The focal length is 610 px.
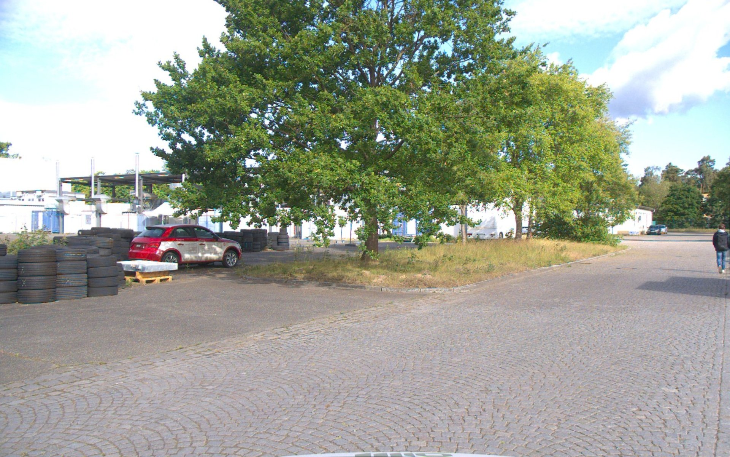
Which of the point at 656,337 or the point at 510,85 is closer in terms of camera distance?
the point at 656,337

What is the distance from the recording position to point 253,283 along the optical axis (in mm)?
16362

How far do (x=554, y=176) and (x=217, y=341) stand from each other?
84.9 feet

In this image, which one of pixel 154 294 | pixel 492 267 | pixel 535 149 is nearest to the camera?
pixel 154 294

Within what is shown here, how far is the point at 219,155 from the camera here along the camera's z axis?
1443 centimetres

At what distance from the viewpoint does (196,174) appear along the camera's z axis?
58.9 feet

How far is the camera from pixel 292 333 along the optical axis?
29.5 ft

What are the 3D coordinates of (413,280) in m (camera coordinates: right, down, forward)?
(1.09, 1.34, 15.67)

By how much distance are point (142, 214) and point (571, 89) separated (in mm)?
53204

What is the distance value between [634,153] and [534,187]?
6297 mm

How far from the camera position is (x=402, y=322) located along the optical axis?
32.8 feet

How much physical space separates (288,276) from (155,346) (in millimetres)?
9207

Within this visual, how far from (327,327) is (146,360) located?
10.6ft

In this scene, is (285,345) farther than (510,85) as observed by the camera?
No

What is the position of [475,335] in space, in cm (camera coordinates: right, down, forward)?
(151, 153, 889)

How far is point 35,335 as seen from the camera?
8.40 meters

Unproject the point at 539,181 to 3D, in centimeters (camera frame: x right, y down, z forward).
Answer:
(844, -209, 3076)

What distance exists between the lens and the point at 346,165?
580 inches

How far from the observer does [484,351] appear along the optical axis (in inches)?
303

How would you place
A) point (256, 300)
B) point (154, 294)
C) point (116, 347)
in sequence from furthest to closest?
point (154, 294) > point (256, 300) > point (116, 347)

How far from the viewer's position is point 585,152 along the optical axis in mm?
31238

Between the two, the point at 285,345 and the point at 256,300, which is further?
the point at 256,300

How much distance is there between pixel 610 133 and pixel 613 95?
512cm
